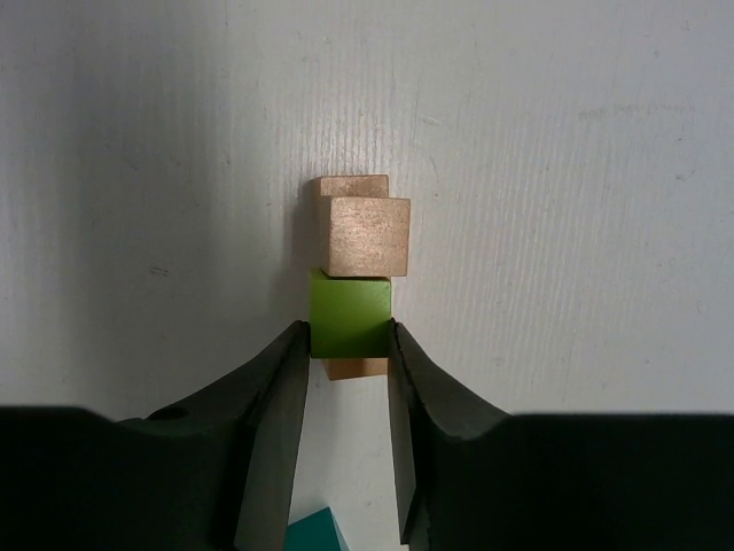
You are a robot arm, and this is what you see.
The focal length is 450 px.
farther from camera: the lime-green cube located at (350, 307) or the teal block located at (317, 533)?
The teal block.
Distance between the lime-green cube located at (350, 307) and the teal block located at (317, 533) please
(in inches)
4.5 in.
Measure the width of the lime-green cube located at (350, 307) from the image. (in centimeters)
2.4 cm.
